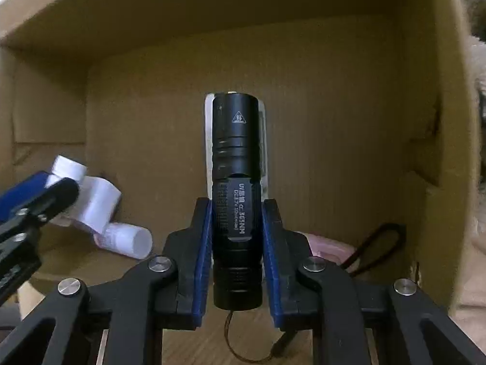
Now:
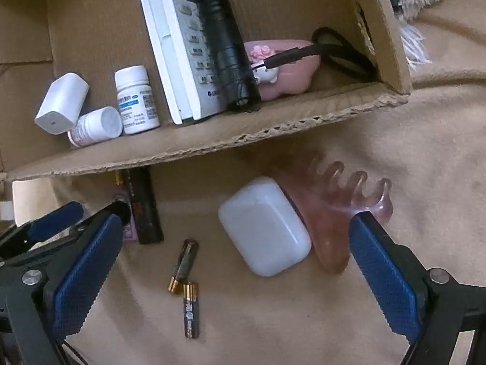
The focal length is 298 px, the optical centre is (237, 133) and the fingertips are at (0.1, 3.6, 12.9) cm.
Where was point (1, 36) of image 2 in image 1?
[33, 109]
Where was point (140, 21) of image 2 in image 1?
[194, 157]
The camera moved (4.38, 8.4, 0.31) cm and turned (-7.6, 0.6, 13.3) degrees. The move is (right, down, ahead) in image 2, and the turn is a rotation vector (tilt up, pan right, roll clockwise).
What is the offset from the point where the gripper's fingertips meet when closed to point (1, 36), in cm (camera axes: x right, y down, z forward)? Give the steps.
Same point in image 1: (33, 109)
Lens distortion: too large to triangulate
Estimated depth ~ 20.2 cm
Right of the camera ~ -22.1 cm
Down from the camera ~ -9.1 cm
From the fingertips = (right, down, depth) - fingertips = (-22.1, -9.1, 20.2) - (0.1, 3.6, 12.9) = (-22.2, -12.7, 7.3) cm
Is that point where the fingertips would close? no
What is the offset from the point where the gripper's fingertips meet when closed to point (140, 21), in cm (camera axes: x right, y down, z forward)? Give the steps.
Same point in image 1: (194, 157)
Lens distortion: too large to triangulate
Estimated depth ~ 21.3 cm
Right of the camera ~ -7.6 cm
Down from the camera ~ -8.8 cm
From the fingertips = (right, down, depth) - fingertips = (-7.6, -8.8, 21.3) - (0.1, 3.6, 12.9) = (-7.7, -12.4, 8.4) cm
Is that point where the fingertips would close? no
